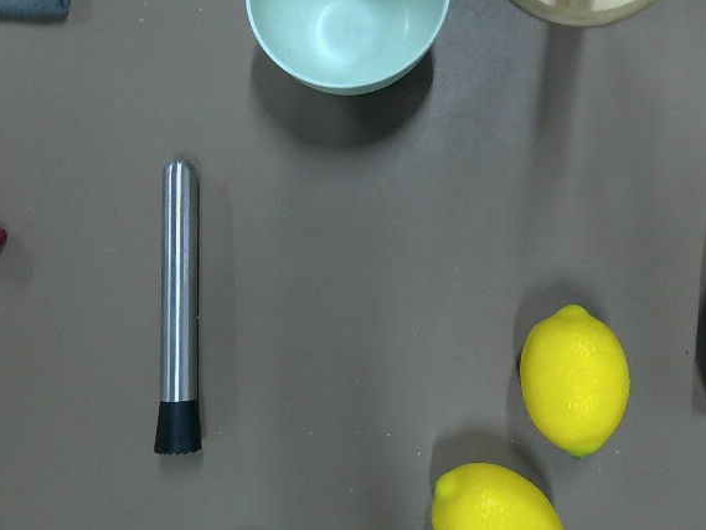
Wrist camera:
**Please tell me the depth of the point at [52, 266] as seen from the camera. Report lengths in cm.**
~43.4 centimetres

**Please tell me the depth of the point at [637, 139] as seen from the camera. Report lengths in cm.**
~40.7 centimetres

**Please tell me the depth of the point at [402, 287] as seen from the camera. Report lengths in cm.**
~41.1 centimetres

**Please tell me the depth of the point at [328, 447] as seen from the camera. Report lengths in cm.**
~40.4 centimetres

